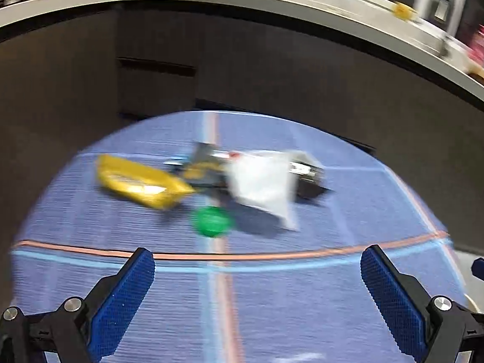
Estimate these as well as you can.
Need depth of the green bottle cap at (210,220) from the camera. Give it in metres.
Looks like 0.259m.
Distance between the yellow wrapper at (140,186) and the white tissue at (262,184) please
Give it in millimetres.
It's about 130mm.
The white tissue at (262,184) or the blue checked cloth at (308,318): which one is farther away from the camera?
The white tissue is the farther one.
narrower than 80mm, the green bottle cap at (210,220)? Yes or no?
Yes
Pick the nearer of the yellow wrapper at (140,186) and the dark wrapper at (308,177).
The yellow wrapper is in front.
